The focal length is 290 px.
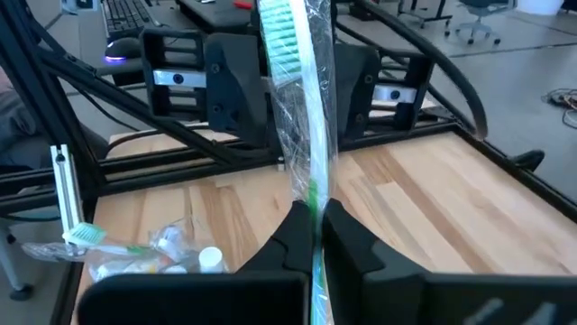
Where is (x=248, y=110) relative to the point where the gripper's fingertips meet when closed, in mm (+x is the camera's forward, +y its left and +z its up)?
(24, 29, 43)

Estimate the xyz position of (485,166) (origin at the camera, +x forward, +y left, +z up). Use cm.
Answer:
(57.5, -39.1, -0.6)

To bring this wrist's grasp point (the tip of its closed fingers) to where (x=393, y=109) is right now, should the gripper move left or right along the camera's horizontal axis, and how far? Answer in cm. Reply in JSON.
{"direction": "right", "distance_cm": 6.6}

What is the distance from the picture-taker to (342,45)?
0.553 feet

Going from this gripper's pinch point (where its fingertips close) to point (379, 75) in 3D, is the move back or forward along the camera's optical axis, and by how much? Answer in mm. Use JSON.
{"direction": "forward", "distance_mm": 88}

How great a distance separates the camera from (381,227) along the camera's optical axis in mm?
449

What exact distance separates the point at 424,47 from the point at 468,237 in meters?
0.371

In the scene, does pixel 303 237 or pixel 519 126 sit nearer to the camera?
pixel 303 237

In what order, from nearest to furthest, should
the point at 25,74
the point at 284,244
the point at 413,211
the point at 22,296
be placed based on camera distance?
the point at 284,244 → the point at 25,74 → the point at 413,211 → the point at 22,296

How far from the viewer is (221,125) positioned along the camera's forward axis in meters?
0.184

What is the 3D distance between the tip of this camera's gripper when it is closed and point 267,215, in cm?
35.9

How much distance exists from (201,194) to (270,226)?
0.438 feet

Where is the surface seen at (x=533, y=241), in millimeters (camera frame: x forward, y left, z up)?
(439, -371, -118)

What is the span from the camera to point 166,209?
0.460m

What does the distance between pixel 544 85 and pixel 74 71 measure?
161.37 inches

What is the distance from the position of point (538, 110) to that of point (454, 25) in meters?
2.669

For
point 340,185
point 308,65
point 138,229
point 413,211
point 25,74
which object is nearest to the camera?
point 308,65

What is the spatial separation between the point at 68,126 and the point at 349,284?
1.501 feet

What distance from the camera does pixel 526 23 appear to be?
500.2 centimetres

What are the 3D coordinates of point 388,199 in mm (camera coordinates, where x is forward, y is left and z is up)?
(496, -170, -60)

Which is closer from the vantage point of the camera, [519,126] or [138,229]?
[138,229]

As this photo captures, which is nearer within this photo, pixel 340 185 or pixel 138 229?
pixel 138 229

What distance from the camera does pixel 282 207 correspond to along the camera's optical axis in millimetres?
474

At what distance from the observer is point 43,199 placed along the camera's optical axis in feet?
1.453

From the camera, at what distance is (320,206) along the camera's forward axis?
0.098 m

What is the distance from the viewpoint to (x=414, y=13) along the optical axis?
16.249ft

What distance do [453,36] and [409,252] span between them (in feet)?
16.357
